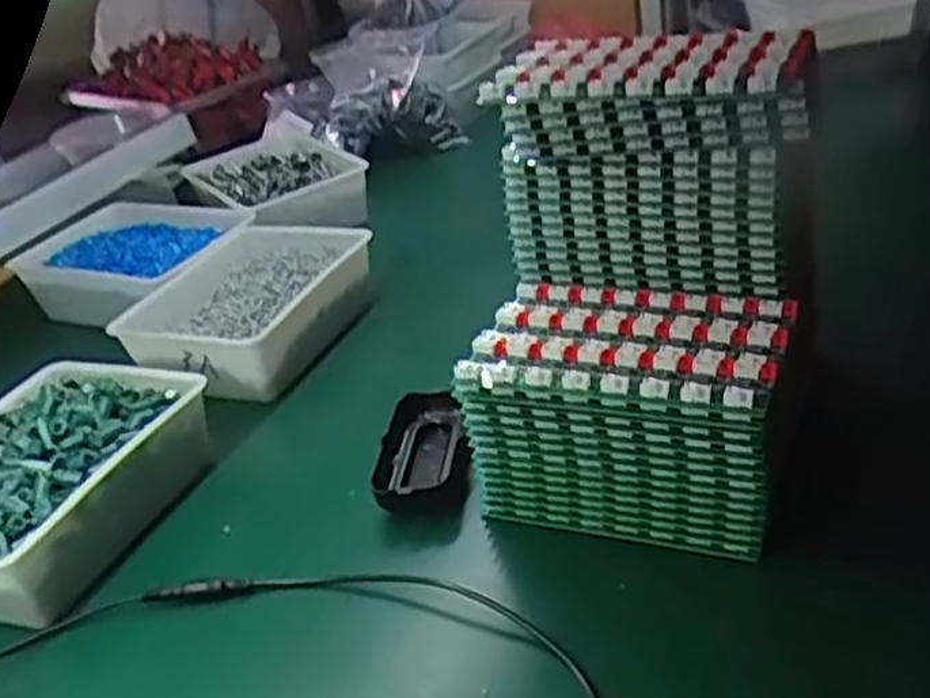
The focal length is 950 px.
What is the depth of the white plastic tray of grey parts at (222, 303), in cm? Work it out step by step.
Opposite edges: (169, 369), (361, 227)
Physical size ≈ 20.5 cm
Size in pixels = √((361 - 169)² + (369 - 227)²) = 239 px
Depth = focal length × physical size / size in pixels = 950 × 20.5 / 239 = 81.5 cm
